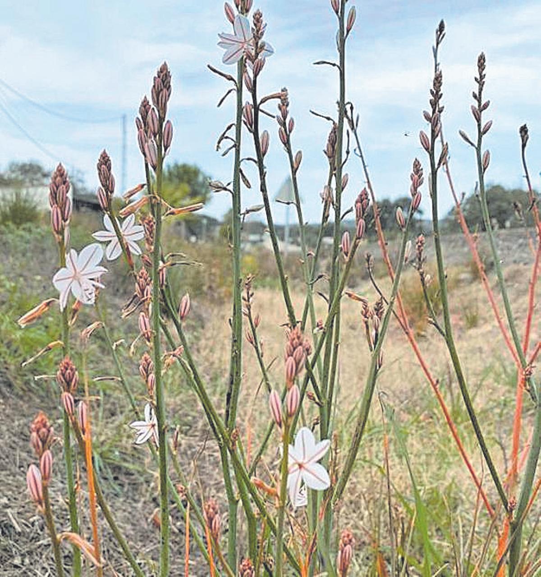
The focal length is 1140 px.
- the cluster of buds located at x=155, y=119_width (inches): 0.6
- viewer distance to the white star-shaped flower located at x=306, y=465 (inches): 17.9
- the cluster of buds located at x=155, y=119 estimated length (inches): 1.8
